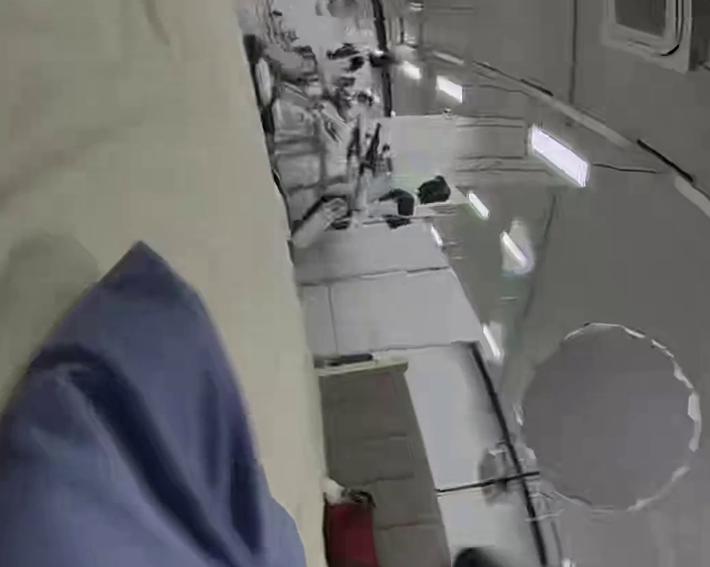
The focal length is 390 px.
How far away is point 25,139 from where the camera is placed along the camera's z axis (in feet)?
0.281

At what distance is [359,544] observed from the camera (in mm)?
851

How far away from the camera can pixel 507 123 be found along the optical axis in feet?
19.746

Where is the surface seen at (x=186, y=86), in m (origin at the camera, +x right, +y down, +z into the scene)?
(-0.128, -0.172, 0.288)

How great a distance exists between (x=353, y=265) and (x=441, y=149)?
3.234m

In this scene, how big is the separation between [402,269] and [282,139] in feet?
7.206

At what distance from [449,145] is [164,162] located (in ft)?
21.349

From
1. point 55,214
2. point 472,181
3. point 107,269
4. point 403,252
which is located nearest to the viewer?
point 55,214

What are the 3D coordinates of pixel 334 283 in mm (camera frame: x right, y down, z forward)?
(-193, -5, 3800)

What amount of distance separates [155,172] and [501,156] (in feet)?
22.755

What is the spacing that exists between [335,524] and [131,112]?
97.9cm

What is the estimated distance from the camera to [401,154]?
19.921ft

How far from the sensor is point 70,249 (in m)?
0.106

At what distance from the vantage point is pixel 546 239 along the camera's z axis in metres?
7.454

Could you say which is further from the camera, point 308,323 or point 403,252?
point 403,252

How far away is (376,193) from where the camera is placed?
2.760 meters

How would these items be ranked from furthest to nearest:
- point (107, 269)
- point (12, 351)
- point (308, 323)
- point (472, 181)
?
point (472, 181), point (308, 323), point (107, 269), point (12, 351)

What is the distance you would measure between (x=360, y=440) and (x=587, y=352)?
1.142 m

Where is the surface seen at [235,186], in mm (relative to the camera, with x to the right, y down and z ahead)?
(-136, -119, 446)

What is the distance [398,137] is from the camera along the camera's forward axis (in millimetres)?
5962

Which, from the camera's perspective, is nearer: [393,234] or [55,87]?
[55,87]

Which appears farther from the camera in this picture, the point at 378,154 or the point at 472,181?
the point at 472,181

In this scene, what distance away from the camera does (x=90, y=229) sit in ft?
0.395
